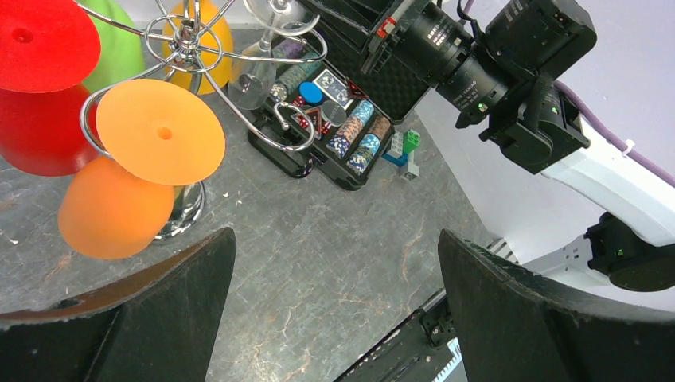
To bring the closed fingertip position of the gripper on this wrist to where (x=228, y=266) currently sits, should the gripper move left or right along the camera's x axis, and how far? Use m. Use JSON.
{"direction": "left", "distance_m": 0.044}

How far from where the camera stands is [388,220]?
0.748 m

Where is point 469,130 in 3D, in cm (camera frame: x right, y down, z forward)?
(33.6, -16.6, 91.3)

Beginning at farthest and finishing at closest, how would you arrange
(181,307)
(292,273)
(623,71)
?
(623,71) > (292,273) > (181,307)

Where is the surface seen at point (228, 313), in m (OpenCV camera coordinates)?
(-0.170, 0.180, 0.509)

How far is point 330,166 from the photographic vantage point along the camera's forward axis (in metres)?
0.676

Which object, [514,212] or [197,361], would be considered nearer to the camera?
[197,361]

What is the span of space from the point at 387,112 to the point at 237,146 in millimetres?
362

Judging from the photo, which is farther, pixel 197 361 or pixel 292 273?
pixel 292 273

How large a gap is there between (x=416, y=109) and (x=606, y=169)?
0.702m

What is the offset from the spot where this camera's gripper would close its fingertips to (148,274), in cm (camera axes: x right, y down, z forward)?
(-5.2, 0.4, -5.5)

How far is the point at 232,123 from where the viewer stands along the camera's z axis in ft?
2.107

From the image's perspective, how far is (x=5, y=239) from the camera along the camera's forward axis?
1.354ft

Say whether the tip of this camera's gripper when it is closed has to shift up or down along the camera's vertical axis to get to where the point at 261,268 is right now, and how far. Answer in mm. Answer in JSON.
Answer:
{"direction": "down", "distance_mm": 106}

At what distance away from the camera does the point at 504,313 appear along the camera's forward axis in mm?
89

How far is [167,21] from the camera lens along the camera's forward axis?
0.886 ft

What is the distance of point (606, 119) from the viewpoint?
2.286ft

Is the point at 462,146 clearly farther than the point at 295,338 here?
Yes

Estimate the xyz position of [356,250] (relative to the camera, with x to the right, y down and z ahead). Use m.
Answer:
(0.026, 0.113, 0.672)

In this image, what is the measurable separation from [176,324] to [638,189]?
16.81 inches

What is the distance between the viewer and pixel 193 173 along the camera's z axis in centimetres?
21.6

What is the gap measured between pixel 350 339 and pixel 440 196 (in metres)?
0.439

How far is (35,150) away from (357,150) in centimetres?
51.0

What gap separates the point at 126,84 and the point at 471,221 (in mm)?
846

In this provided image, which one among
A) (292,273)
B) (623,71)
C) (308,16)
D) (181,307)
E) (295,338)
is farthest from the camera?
(623,71)

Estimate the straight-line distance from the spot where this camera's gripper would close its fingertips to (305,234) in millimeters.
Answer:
487

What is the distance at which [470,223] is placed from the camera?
2.925ft
